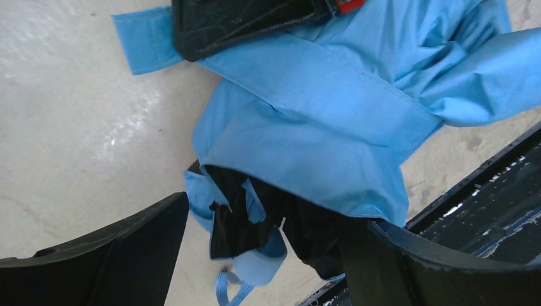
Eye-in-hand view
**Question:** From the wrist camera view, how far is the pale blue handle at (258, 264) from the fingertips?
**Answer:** 3.5cm

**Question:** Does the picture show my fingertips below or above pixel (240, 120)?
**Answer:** below

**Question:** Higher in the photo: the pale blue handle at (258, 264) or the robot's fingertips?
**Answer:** the robot's fingertips

